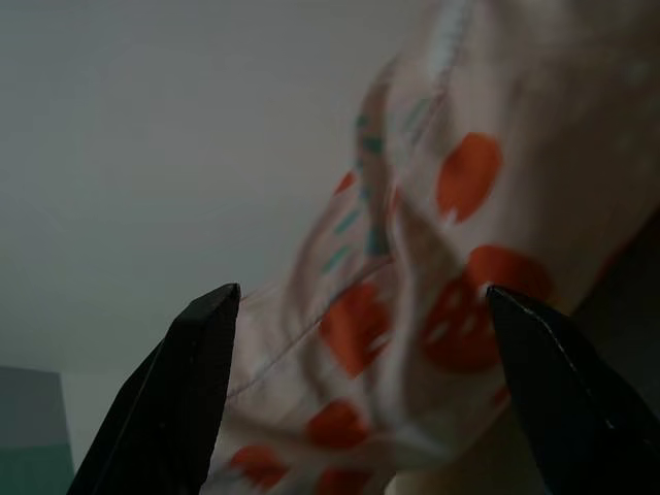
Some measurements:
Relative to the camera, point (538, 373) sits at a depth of 8.7 cm.
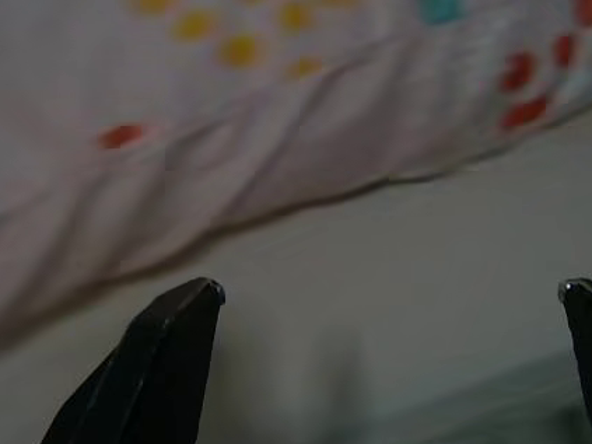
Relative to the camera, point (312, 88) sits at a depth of 25.9 cm.
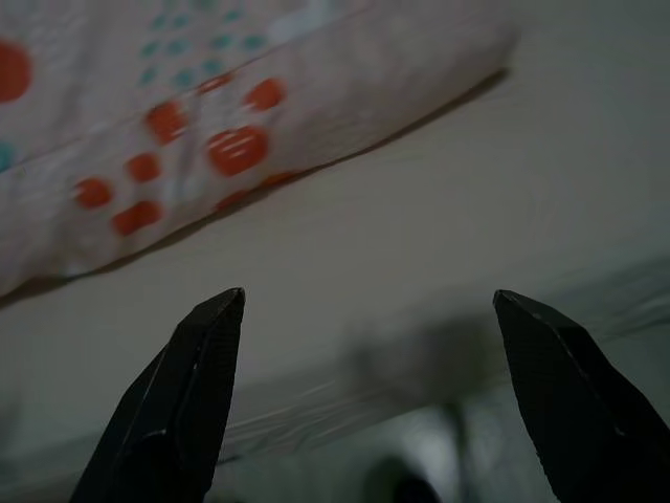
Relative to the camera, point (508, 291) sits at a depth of 11.7 cm.
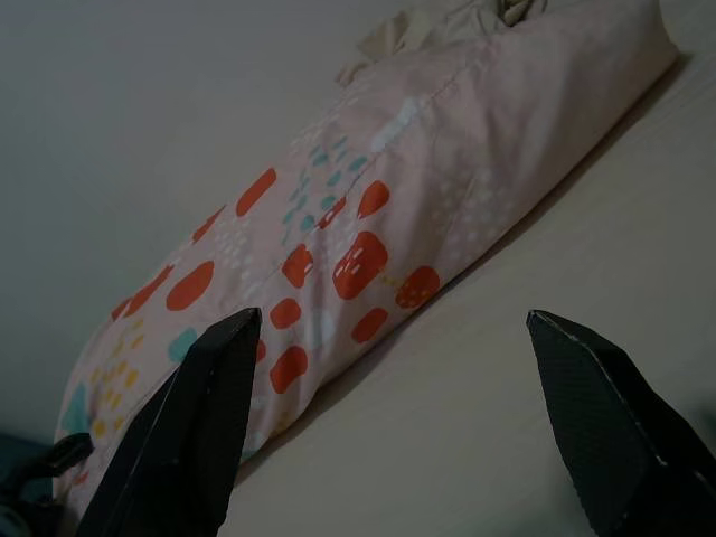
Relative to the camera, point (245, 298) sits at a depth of 34.1 cm.
